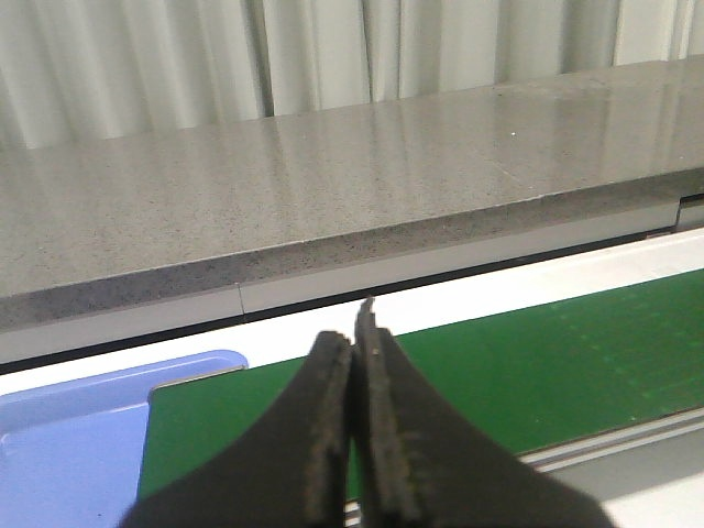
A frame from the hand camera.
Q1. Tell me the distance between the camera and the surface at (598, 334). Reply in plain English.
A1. Estimated at 44.7cm.

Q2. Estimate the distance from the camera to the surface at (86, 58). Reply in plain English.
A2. Estimated at 104.2cm.

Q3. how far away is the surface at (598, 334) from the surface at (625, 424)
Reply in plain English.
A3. Around 9.1cm, point to point.

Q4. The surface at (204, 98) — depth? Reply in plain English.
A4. 114.1cm or so.

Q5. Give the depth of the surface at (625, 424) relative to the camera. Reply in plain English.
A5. 37.1cm.

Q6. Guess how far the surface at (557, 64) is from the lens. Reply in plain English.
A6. 126.4cm from the camera.

